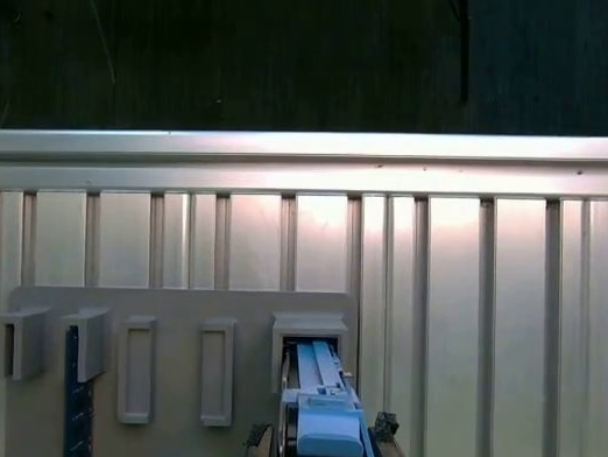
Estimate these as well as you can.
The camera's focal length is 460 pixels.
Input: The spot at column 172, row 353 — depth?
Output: 10.3 in
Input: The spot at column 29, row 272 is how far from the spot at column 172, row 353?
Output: 4.1 in
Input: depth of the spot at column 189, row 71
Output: 43.1 in
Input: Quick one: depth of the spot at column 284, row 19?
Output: 43.7 in
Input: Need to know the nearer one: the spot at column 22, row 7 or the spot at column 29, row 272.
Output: The spot at column 29, row 272
